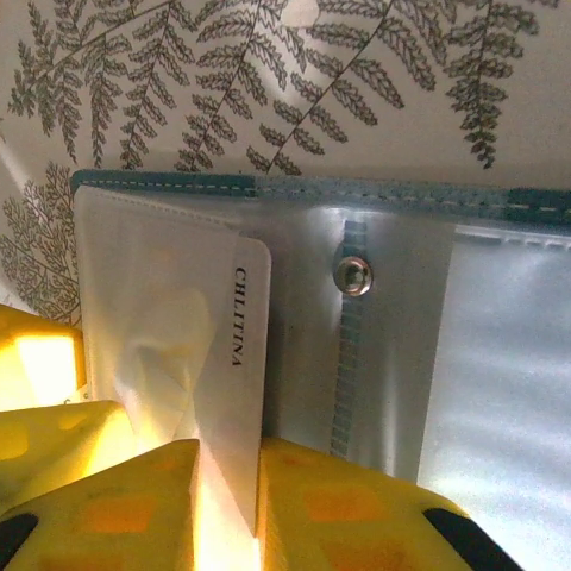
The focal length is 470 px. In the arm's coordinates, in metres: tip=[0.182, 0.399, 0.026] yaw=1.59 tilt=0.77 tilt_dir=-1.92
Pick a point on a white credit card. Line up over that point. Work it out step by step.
White credit card: pixel (238, 333)
Going straight down, the gripper lands at: (237, 457)
Error right in the image ≈ 0.000 m
Error up in the image ≈ 0.026 m
Image right, in the arm's axes = (cos(yaw), sin(yaw)) = (cos(1.59), sin(1.59)) = (-0.019, 1.000)
Image up, in the arm's axes = (-sin(yaw), cos(yaw)) = (-1.000, -0.019)
Move = error right · image right + error up · image up = 0.000 · (-0.019, 1.000) + 0.026 · (-1.000, -0.019) = (-0.026, 0.000) m
Target = tip + move = (0.182, 0.399) + (-0.026, 0.000) = (0.156, 0.399) m
Length of the move = √((-0.026)² + 0.000²) = 0.026 m
Already lined up (within 0.02 m)? 0.026 ≥ 0.02, so no
